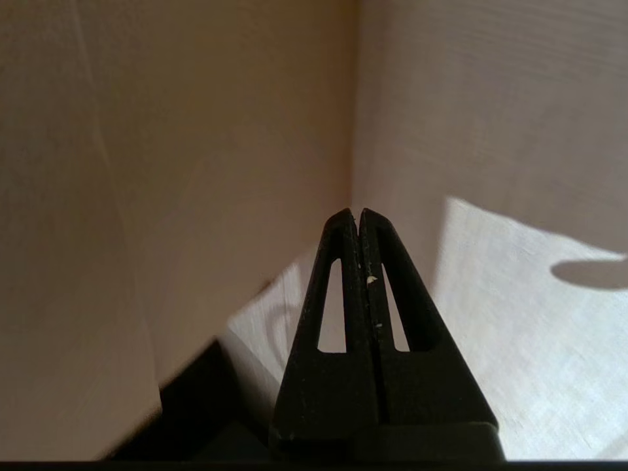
Point (x=531, y=445) or point (x=586, y=411): which one is farther away from the camera? Tell me briefly.
Answer:
Of the pair point (x=531, y=445) and point (x=586, y=411), the one farther out is point (x=531, y=445).
Point (x=475, y=327) or point (x=584, y=127): which one is farther away from the camera? Tell me briefly.
Answer:
Of the pair point (x=475, y=327) and point (x=584, y=127), the one farther out is point (x=475, y=327).
dist point (x=531, y=445) to point (x=475, y=327)? Tell me briefly.
Answer:
The actual distance between point (x=531, y=445) and point (x=475, y=327) is close to 9.5 cm.
How far is point (x=562, y=441) away from point (x=584, y=127)? Tell me briefly.
Answer:
The 3D distance between point (x=562, y=441) and point (x=584, y=127) comes to 19.5 cm.
